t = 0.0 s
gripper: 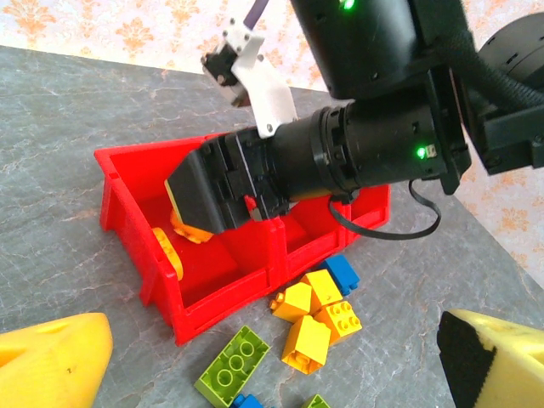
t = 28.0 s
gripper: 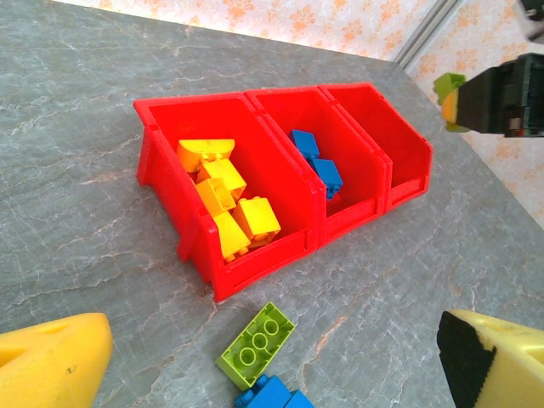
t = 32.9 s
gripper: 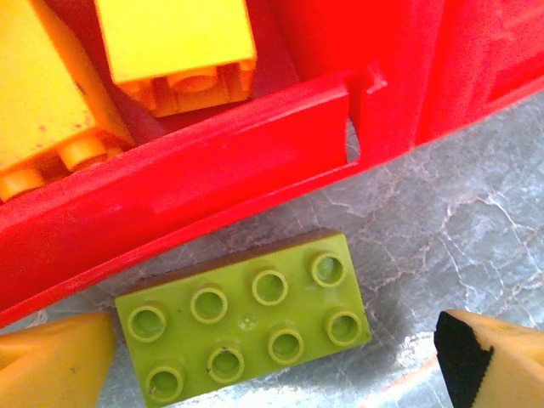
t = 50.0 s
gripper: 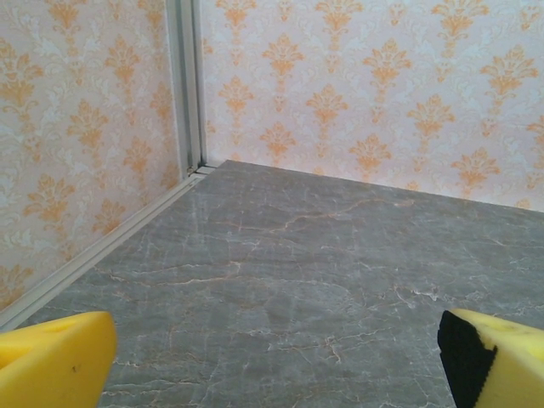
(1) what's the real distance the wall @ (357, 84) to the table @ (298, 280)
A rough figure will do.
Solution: roughly 0.30 meters
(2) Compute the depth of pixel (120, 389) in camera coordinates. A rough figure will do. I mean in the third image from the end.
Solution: roughly 0.23 meters
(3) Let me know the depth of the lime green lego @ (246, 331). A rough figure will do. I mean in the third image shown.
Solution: roughly 0.09 meters
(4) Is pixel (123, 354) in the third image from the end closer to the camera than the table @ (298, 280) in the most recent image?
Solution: yes
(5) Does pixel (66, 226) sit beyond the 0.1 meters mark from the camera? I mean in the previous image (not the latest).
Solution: no
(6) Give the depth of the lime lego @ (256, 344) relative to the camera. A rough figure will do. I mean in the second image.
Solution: roughly 0.27 meters
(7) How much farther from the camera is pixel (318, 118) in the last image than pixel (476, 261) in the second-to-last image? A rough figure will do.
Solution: 0.38 meters
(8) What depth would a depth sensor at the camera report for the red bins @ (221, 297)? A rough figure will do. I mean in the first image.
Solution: roughly 0.29 meters
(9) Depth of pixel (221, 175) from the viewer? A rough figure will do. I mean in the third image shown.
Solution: roughly 0.07 meters
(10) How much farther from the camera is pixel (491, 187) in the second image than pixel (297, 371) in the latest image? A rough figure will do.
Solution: 0.42 meters
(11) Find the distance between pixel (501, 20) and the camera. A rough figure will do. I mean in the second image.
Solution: roughly 0.69 meters
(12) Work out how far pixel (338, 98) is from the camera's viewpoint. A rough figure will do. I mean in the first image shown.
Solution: roughly 0.18 meters
